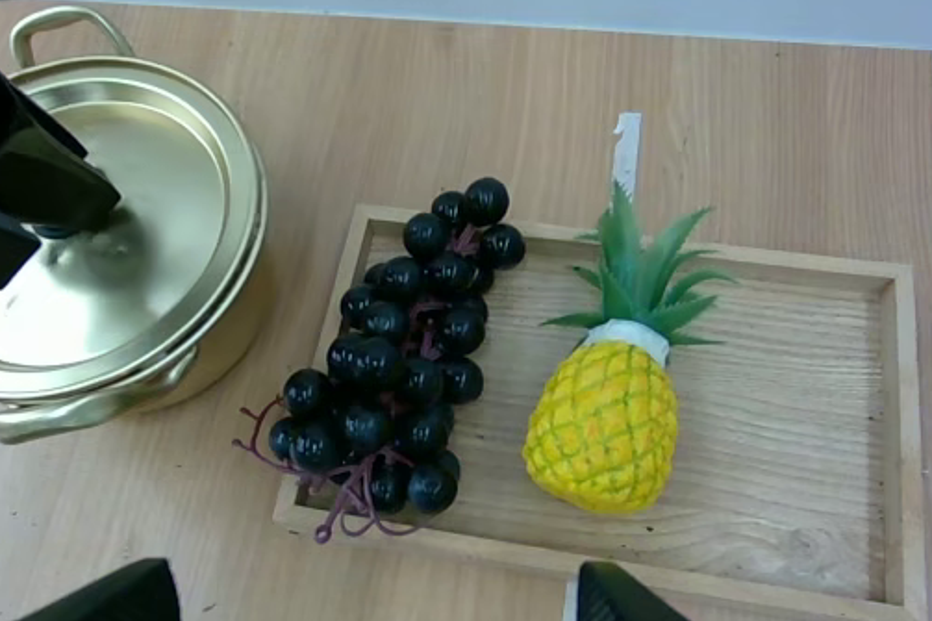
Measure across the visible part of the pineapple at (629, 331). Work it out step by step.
Actual size ≈ 12.0 cm
Opposite edges: (573, 504), (662, 232)
Size in the image = √((662 − 573)² + (504 − 232)²) = 286 px
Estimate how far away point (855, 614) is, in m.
0.273
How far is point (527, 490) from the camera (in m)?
0.315
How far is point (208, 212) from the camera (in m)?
0.306
